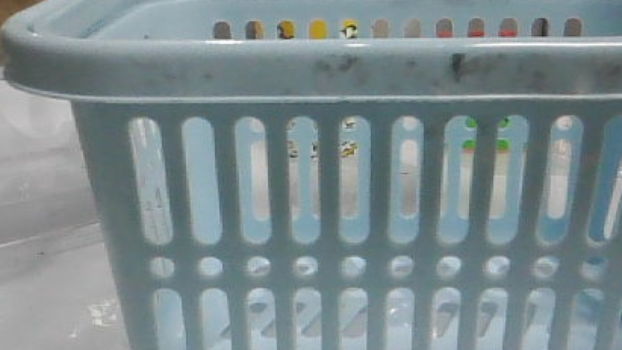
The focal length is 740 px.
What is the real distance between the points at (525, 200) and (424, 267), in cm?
4.7
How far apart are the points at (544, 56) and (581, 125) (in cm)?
4.0
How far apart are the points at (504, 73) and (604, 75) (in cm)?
3.3
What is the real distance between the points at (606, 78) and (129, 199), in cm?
17.6
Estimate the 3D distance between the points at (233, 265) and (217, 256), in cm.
0.8
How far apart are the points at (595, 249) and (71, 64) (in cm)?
20.3
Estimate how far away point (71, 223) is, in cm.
53.9
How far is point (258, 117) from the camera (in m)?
0.27
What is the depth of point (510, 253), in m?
0.29
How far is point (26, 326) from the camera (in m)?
0.42
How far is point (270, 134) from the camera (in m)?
0.27
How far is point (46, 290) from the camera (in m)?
0.46
